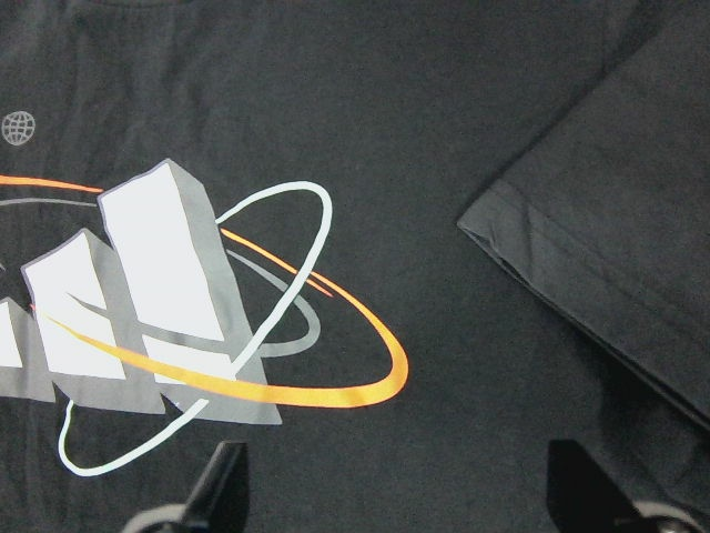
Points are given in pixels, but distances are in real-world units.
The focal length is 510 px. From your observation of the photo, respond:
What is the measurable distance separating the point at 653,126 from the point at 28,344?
29.2 centimetres

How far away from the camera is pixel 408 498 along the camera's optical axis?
0.673 ft

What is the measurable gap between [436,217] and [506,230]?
1.16 inches

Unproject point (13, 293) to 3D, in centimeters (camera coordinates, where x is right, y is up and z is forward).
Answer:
(-16.6, -1.4, 24.8)

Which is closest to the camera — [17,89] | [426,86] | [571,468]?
[571,468]

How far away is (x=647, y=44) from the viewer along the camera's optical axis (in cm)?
20.9

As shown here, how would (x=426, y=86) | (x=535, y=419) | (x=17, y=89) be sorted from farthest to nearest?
(x=17, y=89)
(x=426, y=86)
(x=535, y=419)

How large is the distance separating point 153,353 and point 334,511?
105 mm

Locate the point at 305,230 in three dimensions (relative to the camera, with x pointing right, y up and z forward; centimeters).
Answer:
(-2.3, 1.5, 22.8)

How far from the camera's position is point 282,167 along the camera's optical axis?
0.766 feet

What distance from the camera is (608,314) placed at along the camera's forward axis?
0.629 feet

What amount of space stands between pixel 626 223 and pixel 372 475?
14.1cm

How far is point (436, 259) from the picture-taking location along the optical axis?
0.217m

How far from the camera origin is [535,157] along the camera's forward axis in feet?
0.696

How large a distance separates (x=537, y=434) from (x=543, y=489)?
2.0 centimetres

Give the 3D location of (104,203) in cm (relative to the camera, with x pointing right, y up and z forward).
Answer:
(-12.0, 2.9, 24.5)

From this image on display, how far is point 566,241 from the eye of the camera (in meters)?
0.202

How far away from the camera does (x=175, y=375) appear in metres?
0.229

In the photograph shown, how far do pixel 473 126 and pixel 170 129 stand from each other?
141 mm

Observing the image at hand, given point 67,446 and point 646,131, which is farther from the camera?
point 67,446

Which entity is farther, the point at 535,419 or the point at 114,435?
the point at 114,435

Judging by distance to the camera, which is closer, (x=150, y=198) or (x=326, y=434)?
(x=326, y=434)

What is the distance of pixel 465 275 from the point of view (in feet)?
0.703
